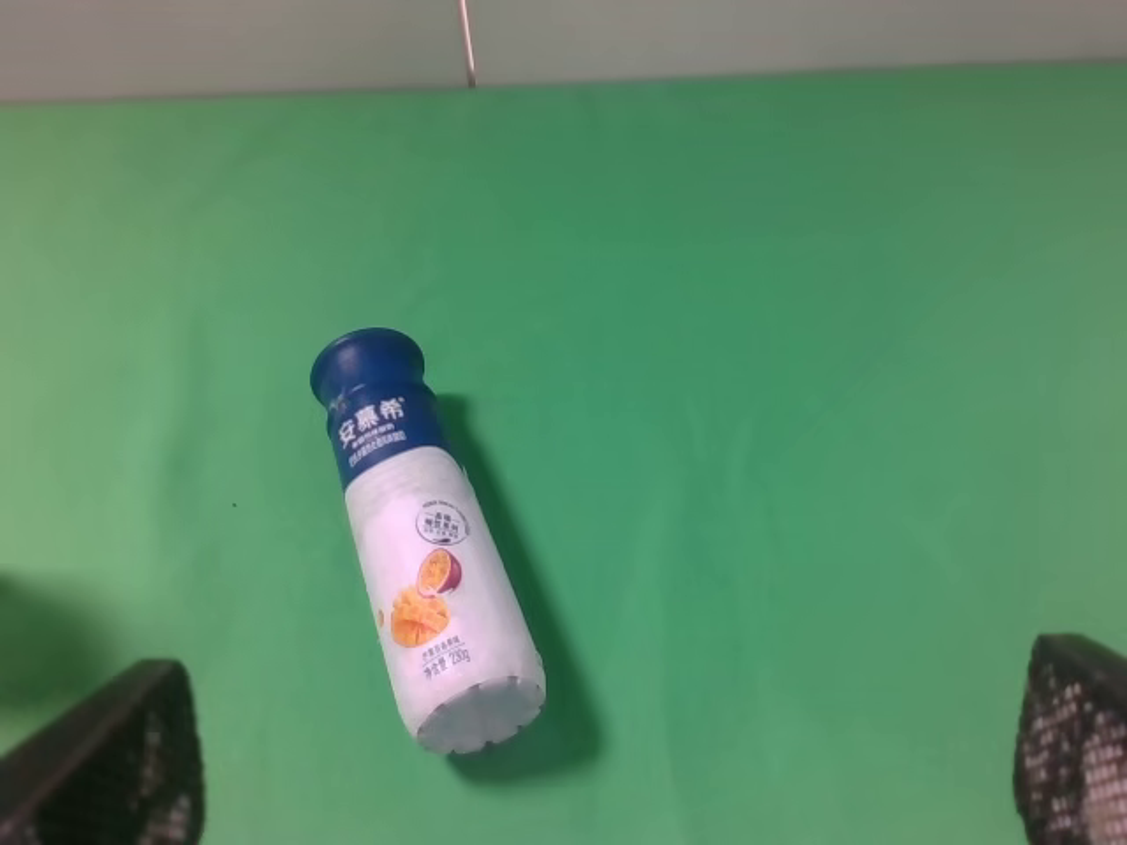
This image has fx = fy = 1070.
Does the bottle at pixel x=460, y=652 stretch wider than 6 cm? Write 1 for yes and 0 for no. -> 0
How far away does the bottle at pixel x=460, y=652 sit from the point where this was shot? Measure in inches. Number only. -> 13.8
